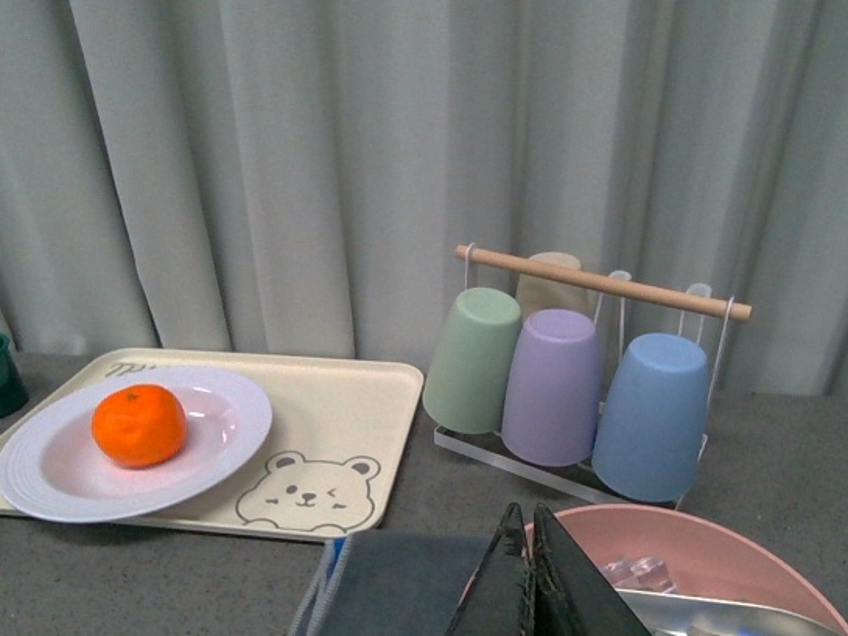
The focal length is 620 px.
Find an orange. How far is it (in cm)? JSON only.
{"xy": [140, 425], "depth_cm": 53.5}
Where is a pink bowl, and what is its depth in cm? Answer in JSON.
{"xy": [770, 577], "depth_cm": 34.3}
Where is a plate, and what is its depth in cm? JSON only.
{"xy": [39, 468], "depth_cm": 52.0}
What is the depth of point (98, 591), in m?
0.445
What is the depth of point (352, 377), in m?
0.710
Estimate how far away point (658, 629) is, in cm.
32.1
